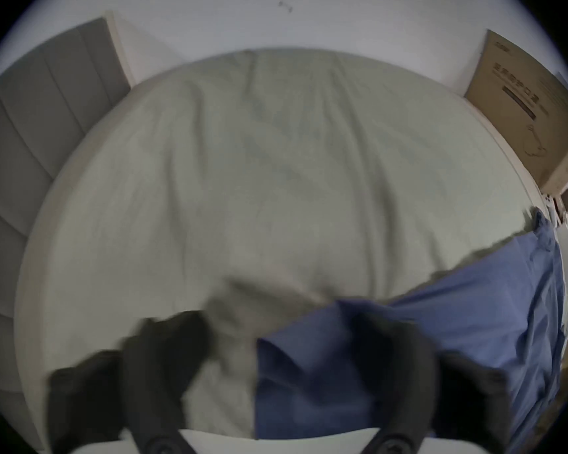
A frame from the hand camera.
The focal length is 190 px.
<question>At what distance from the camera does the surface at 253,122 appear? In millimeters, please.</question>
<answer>163 millimeters</answer>
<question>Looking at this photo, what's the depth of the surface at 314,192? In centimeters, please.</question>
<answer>12 centimeters</answer>
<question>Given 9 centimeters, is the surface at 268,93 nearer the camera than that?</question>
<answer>no</answer>
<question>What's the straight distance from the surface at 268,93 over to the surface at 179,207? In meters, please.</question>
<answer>0.18 meters</answer>
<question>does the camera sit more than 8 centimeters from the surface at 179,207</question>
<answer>yes</answer>
